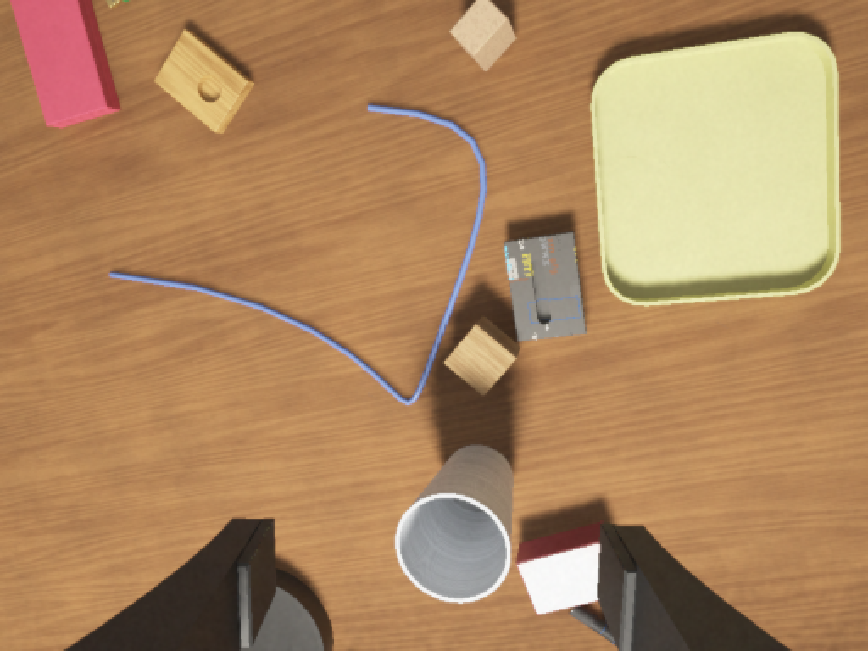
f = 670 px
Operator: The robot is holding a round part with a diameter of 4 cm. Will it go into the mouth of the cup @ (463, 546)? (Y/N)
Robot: Y
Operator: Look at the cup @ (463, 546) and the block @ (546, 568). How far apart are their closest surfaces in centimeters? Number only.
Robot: 3
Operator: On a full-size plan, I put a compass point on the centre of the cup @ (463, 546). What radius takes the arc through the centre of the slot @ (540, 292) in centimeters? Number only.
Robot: 15
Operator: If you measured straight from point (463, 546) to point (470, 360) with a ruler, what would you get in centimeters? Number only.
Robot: 13
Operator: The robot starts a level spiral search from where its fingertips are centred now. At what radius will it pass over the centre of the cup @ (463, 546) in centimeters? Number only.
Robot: 14
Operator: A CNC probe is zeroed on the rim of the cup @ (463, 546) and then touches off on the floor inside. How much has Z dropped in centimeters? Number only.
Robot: 10
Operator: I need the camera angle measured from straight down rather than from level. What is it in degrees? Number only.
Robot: 16
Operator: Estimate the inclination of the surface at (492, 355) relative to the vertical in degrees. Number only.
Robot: 89
